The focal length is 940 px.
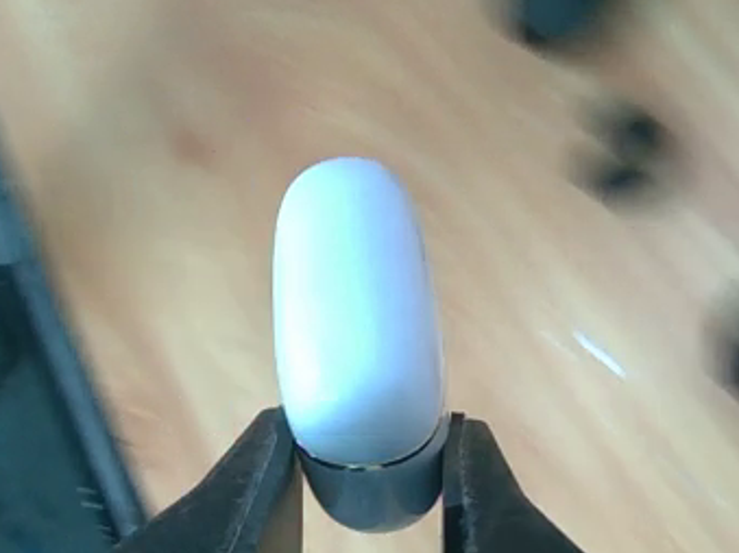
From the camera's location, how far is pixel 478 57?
0.975 ft

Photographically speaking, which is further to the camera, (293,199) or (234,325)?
(234,325)

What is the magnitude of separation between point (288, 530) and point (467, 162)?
189mm

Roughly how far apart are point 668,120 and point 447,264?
0.272ft

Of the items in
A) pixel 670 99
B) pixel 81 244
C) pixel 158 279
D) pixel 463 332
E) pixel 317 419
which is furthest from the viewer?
pixel 81 244

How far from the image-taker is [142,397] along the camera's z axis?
1.334 ft

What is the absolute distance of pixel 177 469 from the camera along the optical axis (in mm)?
389

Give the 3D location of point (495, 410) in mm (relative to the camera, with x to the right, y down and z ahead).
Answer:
(39, 41, 285)

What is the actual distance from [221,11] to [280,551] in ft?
1.005

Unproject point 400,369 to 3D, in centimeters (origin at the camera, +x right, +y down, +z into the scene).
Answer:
(0.4, 1.2, 11.7)

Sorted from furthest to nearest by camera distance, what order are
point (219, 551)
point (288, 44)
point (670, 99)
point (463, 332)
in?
point (288, 44), point (463, 332), point (670, 99), point (219, 551)

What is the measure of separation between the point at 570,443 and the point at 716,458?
43 mm

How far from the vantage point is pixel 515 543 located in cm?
8.9

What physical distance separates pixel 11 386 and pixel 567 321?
1.046ft

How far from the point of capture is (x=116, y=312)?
1.387ft

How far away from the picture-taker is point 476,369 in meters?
0.291

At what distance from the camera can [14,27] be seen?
49.5 cm

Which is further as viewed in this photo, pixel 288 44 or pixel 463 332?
pixel 288 44

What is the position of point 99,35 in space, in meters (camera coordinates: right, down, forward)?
(-0.125, -0.111, 0.443)

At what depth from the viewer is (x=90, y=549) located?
0.428 metres

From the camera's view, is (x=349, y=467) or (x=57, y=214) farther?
(x=57, y=214)

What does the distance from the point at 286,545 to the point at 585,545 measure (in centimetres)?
16.0

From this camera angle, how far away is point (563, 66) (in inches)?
10.86
